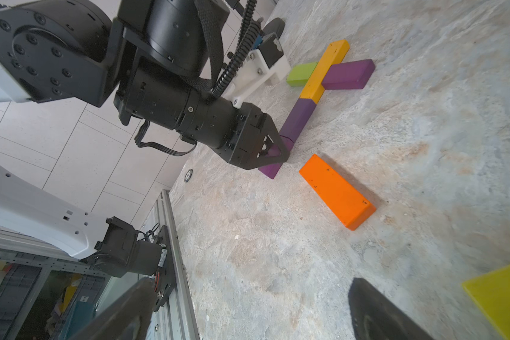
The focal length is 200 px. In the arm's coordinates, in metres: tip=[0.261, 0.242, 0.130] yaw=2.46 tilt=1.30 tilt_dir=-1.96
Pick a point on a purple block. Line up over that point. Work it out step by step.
Purple block: at (270, 170)
Going straight down, the gripper lands at: (361, 315)
Offset right in the picture ≈ -0.069 m
Offset up in the picture ≈ 0.174 m
Picture right, in the arm's axes = (cos(yaw), sin(yaw)) = (cos(2.46), sin(2.46)) = (-0.777, 0.630)
Picture up, in the arm's axes = (-sin(yaw), cos(yaw)) = (-0.630, -0.777)
Move = offset right × picture right + offset up × picture up = -0.069 × (-0.777, 0.630) + 0.174 × (-0.630, -0.777) = (-0.056, -0.179) m
New position = tip + move = (0.261, 0.242) + (-0.056, -0.179) = (0.205, 0.063) m
Length of the move = √((-0.056)² + (-0.179)²) = 0.188 m
Lined up already (within 0.02 m)? 0.188 ≥ 0.02, so no
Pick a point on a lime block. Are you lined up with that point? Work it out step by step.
Lime block: at (301, 73)
Going straight down, the gripper lands at: (361, 315)
Offset right in the picture ≈ 0.020 m (measured in the arm's xy plane; from this camera angle, the point appears left of the landing spot)
Offset up in the picture ≈ 0.316 m
Picture right, in the arm's axes = (cos(yaw), sin(yaw)) = (cos(2.46), sin(2.46)) = (-0.777, 0.630)
Picture up, in the arm's axes = (-sin(yaw), cos(yaw)) = (-0.630, -0.777)
Move = offset right × picture right + offset up × picture up = 0.020 × (-0.777, 0.630) + 0.316 × (-0.630, -0.777) = (-0.215, -0.233) m
New position = tip + move = (0.261, 0.242) + (-0.215, -0.233) = (0.046, 0.009) m
Length of the move = √((-0.215)² + (-0.233)²) = 0.317 m
Lined up (within 0.02 m)? 0.317 ≥ 0.02, so no
